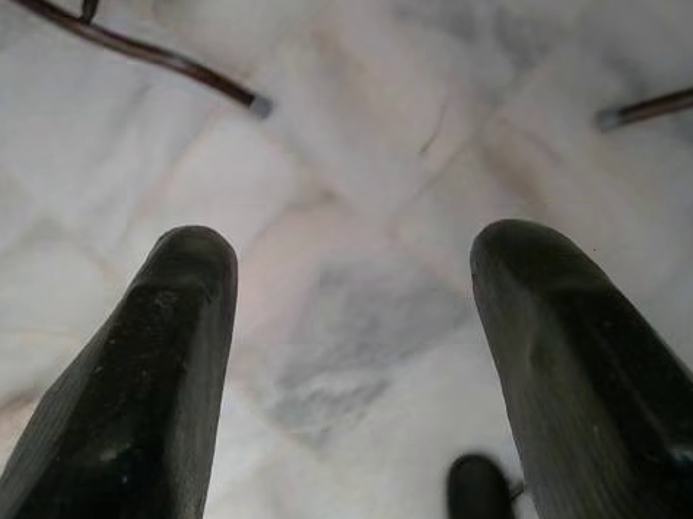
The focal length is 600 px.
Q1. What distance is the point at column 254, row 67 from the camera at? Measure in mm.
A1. 784

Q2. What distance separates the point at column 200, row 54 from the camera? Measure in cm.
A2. 79

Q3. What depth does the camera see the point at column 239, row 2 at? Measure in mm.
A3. 810

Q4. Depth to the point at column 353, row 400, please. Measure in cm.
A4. 67

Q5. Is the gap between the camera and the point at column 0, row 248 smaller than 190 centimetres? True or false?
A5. True.

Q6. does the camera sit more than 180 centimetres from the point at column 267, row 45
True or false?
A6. False.

